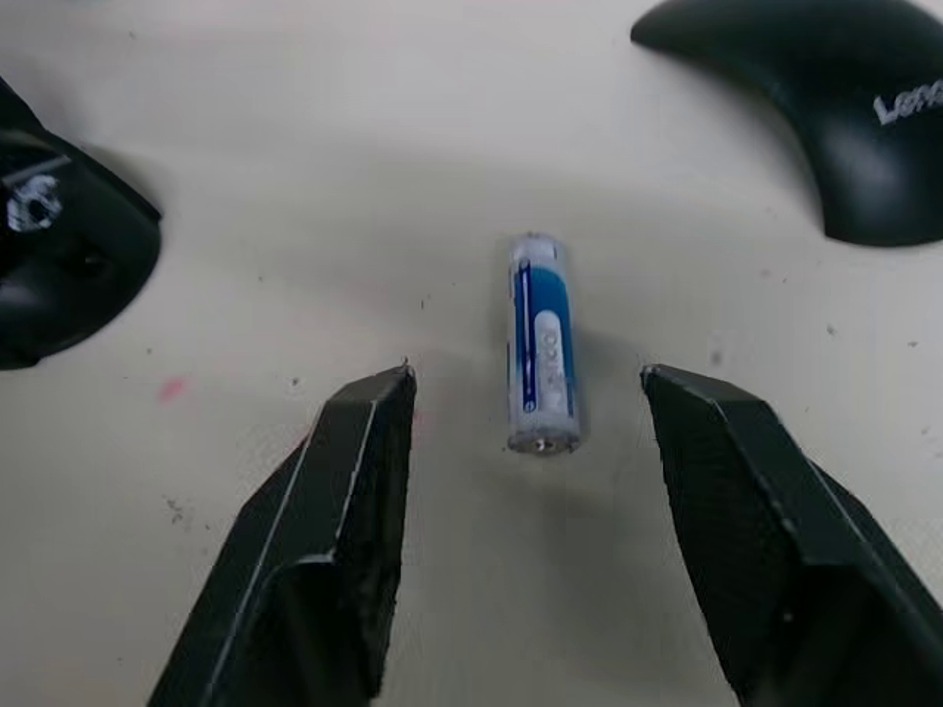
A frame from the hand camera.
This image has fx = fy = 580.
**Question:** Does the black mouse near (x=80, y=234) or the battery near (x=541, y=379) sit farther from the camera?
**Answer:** black mouse

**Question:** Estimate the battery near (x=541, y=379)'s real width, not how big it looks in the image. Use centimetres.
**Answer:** 1.3

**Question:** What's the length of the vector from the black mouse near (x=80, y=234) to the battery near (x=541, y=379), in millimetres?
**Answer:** 115

